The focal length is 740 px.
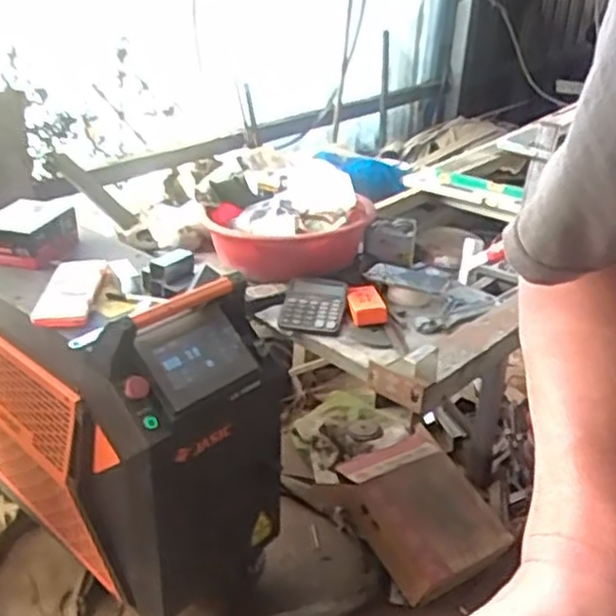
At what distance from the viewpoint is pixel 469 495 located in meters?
1.75

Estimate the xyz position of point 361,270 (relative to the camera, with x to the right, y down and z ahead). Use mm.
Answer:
(114, -80, 1550)

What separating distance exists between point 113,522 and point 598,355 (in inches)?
45.42

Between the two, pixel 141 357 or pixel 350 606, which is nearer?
pixel 141 357

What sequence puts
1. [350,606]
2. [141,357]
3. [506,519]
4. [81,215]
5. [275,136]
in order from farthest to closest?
[275,136], [81,215], [506,519], [350,606], [141,357]

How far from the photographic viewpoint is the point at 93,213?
234.4 cm

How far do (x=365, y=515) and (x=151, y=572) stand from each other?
0.50m

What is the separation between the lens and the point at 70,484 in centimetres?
137.6

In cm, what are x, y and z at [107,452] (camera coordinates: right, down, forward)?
(-35.0, 25.3, 129.1)

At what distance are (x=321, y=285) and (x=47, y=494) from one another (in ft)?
2.28

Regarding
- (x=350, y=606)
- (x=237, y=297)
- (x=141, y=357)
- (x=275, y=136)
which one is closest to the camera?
(x=141, y=357)

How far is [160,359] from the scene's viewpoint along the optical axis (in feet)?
4.21

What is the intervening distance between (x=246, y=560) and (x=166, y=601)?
0.637ft

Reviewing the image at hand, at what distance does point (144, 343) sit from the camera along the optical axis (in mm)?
1255

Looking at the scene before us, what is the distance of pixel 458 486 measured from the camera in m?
1.76

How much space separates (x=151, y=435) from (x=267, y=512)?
0.42m

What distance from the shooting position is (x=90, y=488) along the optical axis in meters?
1.34

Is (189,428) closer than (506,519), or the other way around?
(189,428)

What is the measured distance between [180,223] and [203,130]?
1.12 meters

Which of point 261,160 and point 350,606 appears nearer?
point 350,606

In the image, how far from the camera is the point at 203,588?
4.922 feet

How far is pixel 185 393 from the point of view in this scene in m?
1.30

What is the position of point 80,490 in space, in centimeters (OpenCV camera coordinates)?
(-42.1, 33.8, 137.0)
